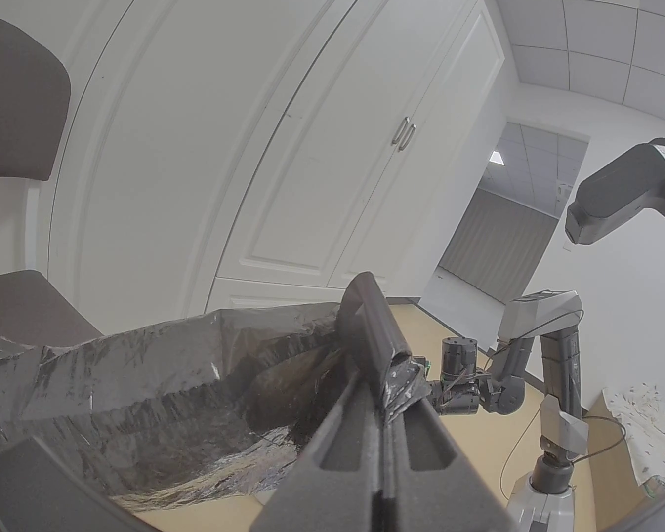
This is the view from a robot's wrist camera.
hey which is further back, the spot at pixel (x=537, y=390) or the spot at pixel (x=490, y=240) the spot at pixel (x=490, y=240)
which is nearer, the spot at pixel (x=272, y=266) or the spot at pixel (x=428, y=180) the spot at pixel (x=272, y=266)
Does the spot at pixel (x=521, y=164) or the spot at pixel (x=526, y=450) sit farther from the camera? the spot at pixel (x=521, y=164)
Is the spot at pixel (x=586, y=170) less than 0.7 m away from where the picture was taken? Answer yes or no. no
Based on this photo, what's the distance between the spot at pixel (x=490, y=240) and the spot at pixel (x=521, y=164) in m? ~1.67 m
